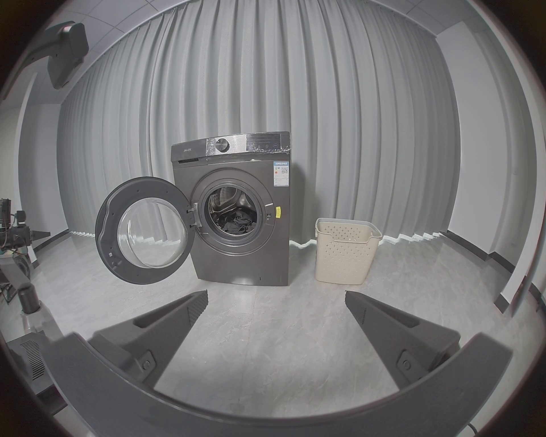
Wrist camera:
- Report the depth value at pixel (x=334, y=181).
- approximately 1151 millimeters
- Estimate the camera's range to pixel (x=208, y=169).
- approximately 639 millimeters
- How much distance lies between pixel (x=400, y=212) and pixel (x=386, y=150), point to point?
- approximately 631 millimeters
